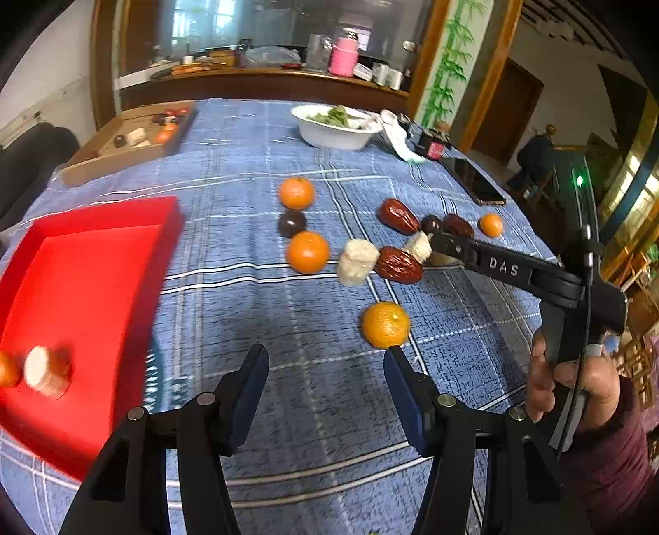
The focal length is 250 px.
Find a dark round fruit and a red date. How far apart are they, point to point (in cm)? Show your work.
Dark round fruit: at (291, 223), depth ≈ 21.7 cm
Red date: at (398, 266), depth ≈ 20.5 cm
Gap across the image ≈ 9.8 cm
Depth gap = 21.7 - 20.5 = 1.2 cm
Straight-line distance = sqrt(gap across the image^2 + depth gap^2) = sqrt(9.8^2 + 1.2^2) = 9.9 cm
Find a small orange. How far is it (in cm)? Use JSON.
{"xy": [491, 225], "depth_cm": 28.9}
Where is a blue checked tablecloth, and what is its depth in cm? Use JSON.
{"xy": [313, 412], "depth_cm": 13.9}
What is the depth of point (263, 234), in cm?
22.4
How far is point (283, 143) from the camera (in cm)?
36.1
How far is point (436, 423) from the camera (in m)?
0.068
